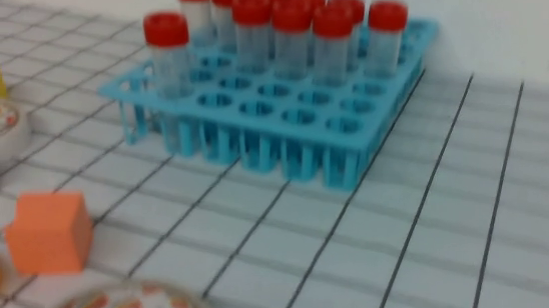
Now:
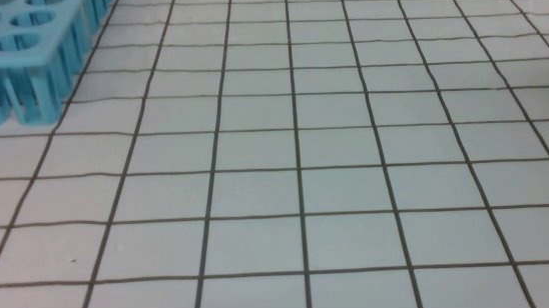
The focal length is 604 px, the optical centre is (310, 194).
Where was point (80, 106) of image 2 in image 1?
[372, 183]
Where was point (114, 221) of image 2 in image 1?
[391, 294]
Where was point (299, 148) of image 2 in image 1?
out of view
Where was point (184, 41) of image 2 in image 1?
[469, 142]
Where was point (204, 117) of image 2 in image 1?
[479, 218]
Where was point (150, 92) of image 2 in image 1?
[433, 184]
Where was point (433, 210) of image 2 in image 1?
out of view
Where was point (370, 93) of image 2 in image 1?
out of view
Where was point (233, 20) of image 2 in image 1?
[517, 131]
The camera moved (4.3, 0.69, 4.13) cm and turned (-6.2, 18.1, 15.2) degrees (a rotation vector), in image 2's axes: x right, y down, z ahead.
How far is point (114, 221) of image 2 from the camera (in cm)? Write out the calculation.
Same point in image 1: (391, 294)
Lens distortion: small
Without the rotation = (391, 294) rotated by (6.2, -18.1, -15.2) degrees = (215, 229)
Parallax in x = 215 - 114 = 101 px
Pixels from centre = 215 - 310 = -95 px
Depth = (focal length * move right - pixels from centre * move ahead) / parallax = (604 * 4.3 - (-95) * 4.13) / 101 = (2597.2 - (-392.35)) / 101 = 2989.55 / 101 = 29.6 cm
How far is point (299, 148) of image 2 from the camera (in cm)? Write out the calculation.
Same point in image 1: out of view, so can't triangulate
Estimated depth ~ 35.5 cm
